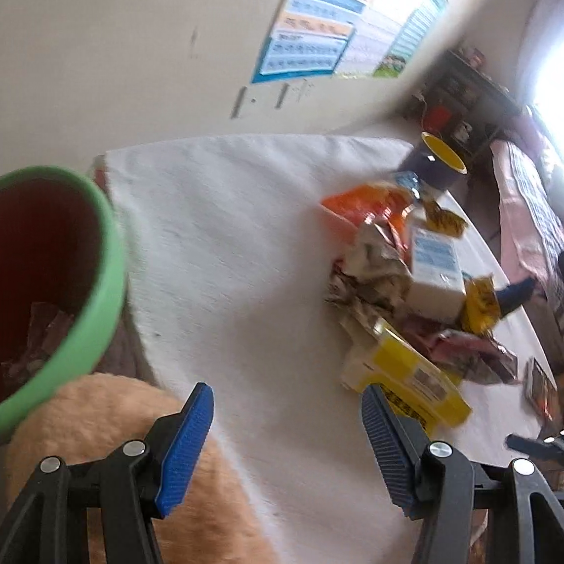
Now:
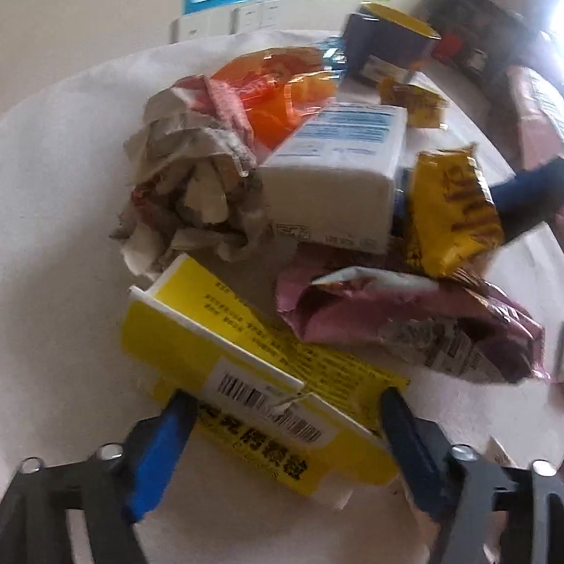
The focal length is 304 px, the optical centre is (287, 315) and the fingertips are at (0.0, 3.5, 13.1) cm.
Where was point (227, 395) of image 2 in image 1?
[415, 378]
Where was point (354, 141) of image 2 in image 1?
[445, 270]
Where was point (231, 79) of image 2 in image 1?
[363, 202]
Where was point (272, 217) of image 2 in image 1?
[409, 303]
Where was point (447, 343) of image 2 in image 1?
[473, 365]
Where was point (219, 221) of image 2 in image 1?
[394, 304]
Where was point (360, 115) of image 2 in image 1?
[436, 246]
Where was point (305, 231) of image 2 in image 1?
[420, 311]
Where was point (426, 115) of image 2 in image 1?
[453, 231]
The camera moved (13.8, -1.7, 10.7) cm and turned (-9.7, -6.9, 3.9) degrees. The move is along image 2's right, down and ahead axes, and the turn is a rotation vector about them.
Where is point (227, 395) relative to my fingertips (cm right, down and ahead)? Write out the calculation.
In image 1: (415, 378)
Lens distortion: too large to triangulate
Estimated depth ≈ 9.4 cm
Right of the camera ≈ -2.0 cm
Down from the camera ≈ 2.6 cm
Offset = (right, down, depth) - fingertips = (-2.0, 2.6, 9.4) - (0.0, 3.5, 13.1) = (-2.0, -0.9, -3.7) cm
Between the fingers? maybe
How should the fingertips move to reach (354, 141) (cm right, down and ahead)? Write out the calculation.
In image 1: (445, 270)
Lens distortion: too large to triangulate
Estimated depth ≈ 11.1 cm
Right of the camera ≈ 2.8 cm
Down from the camera ≈ -7.3 cm
Offset = (right, down, depth) - fingertips = (2.8, -7.3, 11.1) - (0.0, 3.5, 13.1) = (2.8, -10.8, -2.0) cm
Between the fingers? no
